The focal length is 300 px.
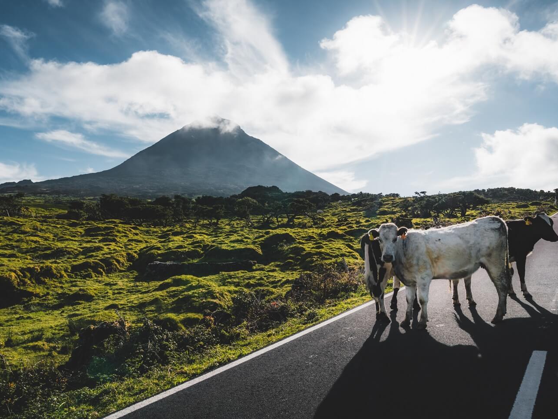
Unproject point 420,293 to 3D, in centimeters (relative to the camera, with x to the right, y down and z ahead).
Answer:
(346, 208, 744)

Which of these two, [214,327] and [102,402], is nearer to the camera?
[102,402]

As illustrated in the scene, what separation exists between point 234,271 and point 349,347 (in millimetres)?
22321

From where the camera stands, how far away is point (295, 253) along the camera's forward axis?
3258cm

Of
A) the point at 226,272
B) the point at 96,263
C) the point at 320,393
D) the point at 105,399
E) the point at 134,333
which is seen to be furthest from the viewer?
the point at 96,263

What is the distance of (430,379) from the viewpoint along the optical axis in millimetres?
5043

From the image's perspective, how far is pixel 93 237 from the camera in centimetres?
5114

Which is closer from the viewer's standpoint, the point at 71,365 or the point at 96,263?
the point at 71,365

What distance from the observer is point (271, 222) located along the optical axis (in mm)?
67663

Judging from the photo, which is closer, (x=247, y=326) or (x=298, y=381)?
(x=298, y=381)

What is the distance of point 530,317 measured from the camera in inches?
289

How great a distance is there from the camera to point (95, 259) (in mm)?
33995

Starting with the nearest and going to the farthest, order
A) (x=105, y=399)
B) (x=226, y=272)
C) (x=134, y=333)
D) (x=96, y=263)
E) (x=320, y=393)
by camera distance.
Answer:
(x=320, y=393), (x=105, y=399), (x=134, y=333), (x=226, y=272), (x=96, y=263)

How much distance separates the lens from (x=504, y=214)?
172ft

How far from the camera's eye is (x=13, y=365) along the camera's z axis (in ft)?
37.4

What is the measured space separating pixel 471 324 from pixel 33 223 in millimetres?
76380

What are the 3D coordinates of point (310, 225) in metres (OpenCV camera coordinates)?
(6.40, 3.37, 62.10)

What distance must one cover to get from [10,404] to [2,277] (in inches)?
1029

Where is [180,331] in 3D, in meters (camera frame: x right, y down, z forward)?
(-3.25, 4.02, 9.78)

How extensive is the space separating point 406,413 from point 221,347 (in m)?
5.39

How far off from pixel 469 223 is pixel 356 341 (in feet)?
14.9

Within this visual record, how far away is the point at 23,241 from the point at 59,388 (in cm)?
4994

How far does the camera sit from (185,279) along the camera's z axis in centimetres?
2374
